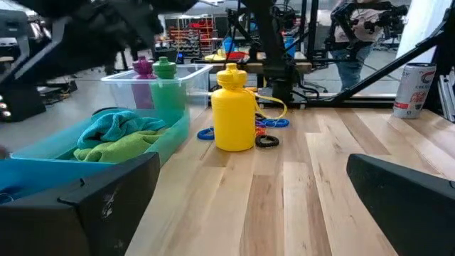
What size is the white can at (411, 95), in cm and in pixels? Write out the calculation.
Physical size ≈ 14.9 cm
Endpoints: (405, 118), (422, 63)
Size in pixels = √((422 - 405)² + (118 - 63)²) = 58 px
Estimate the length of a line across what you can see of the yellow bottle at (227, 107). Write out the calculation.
Physical size ≈ 8.8 cm
Endpoints: (212, 107), (254, 107)
Size in pixels = 254 - 212 = 42 px
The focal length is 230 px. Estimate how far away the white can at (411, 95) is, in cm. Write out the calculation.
Depth = focal length × physical size / size in pixels = 230 × 14.9 / 58 = 59.1 cm
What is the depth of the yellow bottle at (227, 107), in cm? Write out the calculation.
Depth = focal length × physical size / size in pixels = 230 × 8.8 / 42 = 48.2 cm
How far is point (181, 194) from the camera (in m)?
0.379
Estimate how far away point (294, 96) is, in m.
0.781
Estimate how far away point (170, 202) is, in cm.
36.2
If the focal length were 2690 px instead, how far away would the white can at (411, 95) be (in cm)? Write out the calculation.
Depth = focal length × physical size / size in pixels = 2690 × 14.9 / 58 = 691.1 cm
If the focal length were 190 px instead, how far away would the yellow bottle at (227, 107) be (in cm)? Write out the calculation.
Depth = focal length × physical size / size in pixels = 190 × 8.8 / 42 = 39.8 cm
